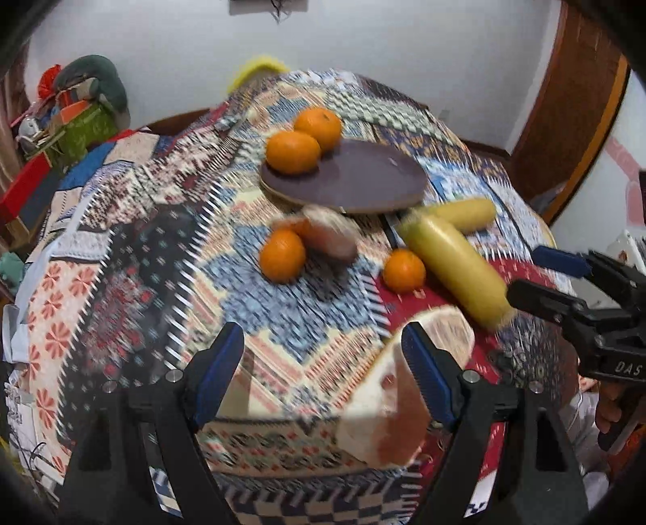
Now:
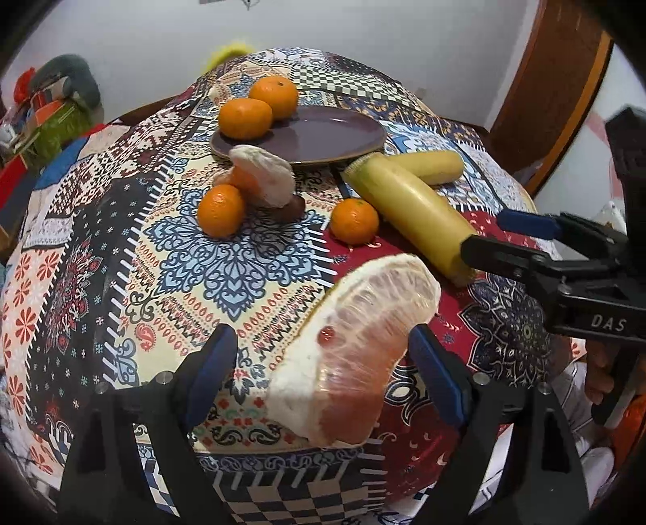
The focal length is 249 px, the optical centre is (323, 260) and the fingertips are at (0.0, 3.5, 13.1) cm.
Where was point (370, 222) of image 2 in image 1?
[418, 274]
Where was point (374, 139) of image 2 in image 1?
[418, 187]
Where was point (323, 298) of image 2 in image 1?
[382, 346]
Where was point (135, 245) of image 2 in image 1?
[190, 280]
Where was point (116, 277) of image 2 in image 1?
[173, 312]
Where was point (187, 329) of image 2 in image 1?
[256, 370]
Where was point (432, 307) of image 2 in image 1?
[467, 351]
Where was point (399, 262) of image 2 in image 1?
[443, 314]
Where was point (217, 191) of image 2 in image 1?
[279, 237]
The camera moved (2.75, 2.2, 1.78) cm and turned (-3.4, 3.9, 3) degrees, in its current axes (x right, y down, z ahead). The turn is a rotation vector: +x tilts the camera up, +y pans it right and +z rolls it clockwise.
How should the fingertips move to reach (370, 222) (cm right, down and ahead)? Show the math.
In image 1: (418, 274)
Lens distortion: small
Corrected for the turn = (418, 274) rotated by (3.4, -3.9, -3) degrees = (399, 255)
Parallax in y = 255 - 222 = 33 px
Pixels from centre = 255 - 260 = -5 px
Depth = (focal length * move down - pixels from centre * move ahead) / parallax = (249 * 2.2 - (-5) * 1.78) / 33 = (547.8 - (-8.9)) / 33 = 556.7 / 33 = 16.9 cm
Right of the camera = (x - centre x) * depth / focal length = (370 - 323) * 16.9 / 249 = 3.2 cm
Down from the camera = (y - centre y) * depth / focal length = (222 - 260) * 16.9 / 249 = -2.6 cm
From the fingertips = (right, down, depth) - fingertips = (3.2, -2.6, 16.9) - (0.0, 3.5, 13.1) = (3.2, -6.1, 3.8) cm
Between the fingers? no
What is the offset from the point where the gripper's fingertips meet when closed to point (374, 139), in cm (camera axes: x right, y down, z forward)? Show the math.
In image 1: (418, 187)
Lens distortion: too large to triangulate
Estimated depth: about 24.1 cm
Right of the camera: about 5.4 cm
Down from the camera: about -13.0 cm
From the fingertips = (right, down, depth) - fingertips = (5.4, -13.0, 24.1) - (0.0, 3.5, 13.1) = (5.4, -16.5, 11.0) cm
Between the fingers? no
